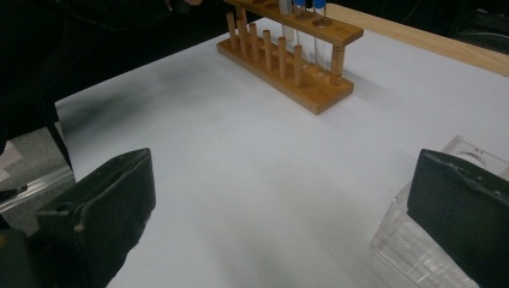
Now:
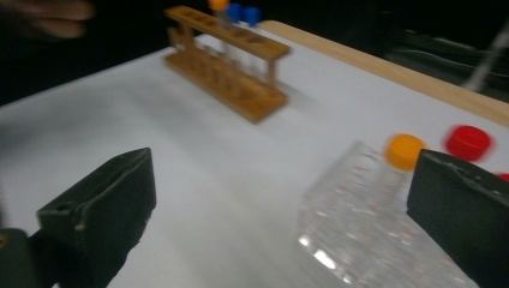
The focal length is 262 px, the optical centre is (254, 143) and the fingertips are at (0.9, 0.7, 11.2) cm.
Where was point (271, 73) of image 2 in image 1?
[338, 59]
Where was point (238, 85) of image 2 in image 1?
[299, 73]
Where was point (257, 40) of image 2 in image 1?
[324, 22]
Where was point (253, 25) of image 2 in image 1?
[321, 6]
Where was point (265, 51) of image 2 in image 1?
[334, 33]
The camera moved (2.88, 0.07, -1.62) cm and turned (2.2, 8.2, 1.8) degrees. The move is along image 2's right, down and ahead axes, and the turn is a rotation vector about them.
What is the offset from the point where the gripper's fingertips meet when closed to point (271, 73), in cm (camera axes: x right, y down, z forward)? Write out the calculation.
In image 1: (338, 59)
Lens distortion: small
Corrected for the turn = (338, 59) rotated by (-2.2, -8.2, -1.8) degrees = (295, 71)
Parallax in x = 295 - 271 = 24 px
Pixels from centre = 295 - 254 = 41 px
Depth = (focal length × move right - pixels from centre × move ahead) / parallax = (262 × 2.88 - 41 × (-1.62)) / 24 = (754.56 - (-66.42)) / 24 = 820.98 / 24 = 34.2 cm
Right of the camera = (x - centre x) × depth / focal length = (271 - 254) × 34.2 / 262 = 2.2 cm
Down from the camera = (y - centre y) × depth / focal length = (73 - 143) × 34.2 / 262 = -9.1 cm
From the fingertips = (right, down, depth) - fingertips = (2.2, -9.1, 34.2) - (0.9, 0.7, 11.2) = (1.3, -9.8, 23.0) cm
Would closing now pinch that exact spot? no
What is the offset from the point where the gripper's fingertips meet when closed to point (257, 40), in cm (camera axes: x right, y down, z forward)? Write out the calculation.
In image 1: (324, 22)
Lens distortion: small
Corrected for the turn = (324, 22) rotated by (-2.2, -8.2, -1.8) degrees = (281, 35)
Parallax in x = 281 - 257 = 24 px
Pixels from centre = 281 - 254 = 27 px
Depth = (focal length × move right - pixels from centre × move ahead) / parallax = (262 × 2.88 - 27 × (-1.62)) / 24 = (754.56 - (-43.74)) / 24 = 798.3 / 24 = 33.3 cm
Right of the camera = (x - centre x) × depth / focal length = (257 - 254) × 33.3 / 262 = 0.4 cm
Down from the camera = (y - centre y) × depth / focal length = (40 - 143) × 33.3 / 262 = -13.1 cm
From the fingertips = (right, down, depth) - fingertips = (0.4, -13.1, 33.3) - (0.9, 0.7, 11.2) = (-0.5, -13.8, 22.1) cm
Would closing now pinch that exact spot? no
